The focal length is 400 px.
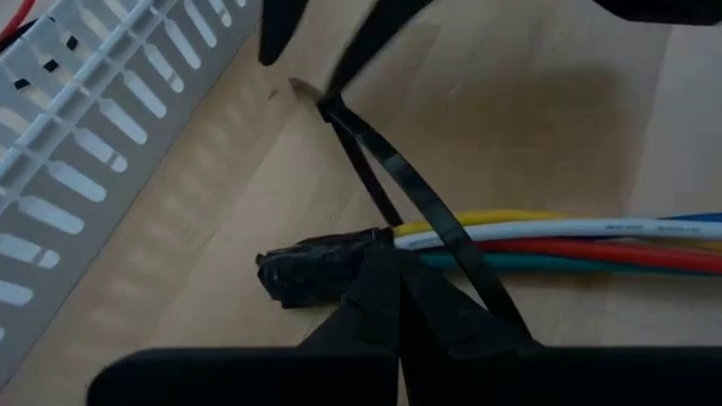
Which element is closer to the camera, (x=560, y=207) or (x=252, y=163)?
(x=560, y=207)

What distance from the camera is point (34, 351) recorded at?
0.143 m

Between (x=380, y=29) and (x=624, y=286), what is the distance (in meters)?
0.106

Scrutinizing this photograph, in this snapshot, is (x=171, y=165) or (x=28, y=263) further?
(x=171, y=165)

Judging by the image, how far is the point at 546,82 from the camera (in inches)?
5.96

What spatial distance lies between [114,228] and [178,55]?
0.078m

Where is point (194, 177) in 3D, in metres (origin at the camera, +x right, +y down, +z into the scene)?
(-0.070, -0.011, 0.166)

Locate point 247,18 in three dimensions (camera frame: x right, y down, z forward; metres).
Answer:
(-0.059, -0.095, 0.203)

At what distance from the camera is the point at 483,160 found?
0.141 meters

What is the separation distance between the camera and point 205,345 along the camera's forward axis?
13.1 cm

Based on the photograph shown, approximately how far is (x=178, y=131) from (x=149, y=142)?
0.65 inches

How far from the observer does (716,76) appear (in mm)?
137

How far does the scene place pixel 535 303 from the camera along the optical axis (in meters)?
0.115

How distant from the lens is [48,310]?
145 mm

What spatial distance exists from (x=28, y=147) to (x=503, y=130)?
0.161 m

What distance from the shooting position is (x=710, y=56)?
0.463 feet

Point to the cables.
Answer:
[582, 247]
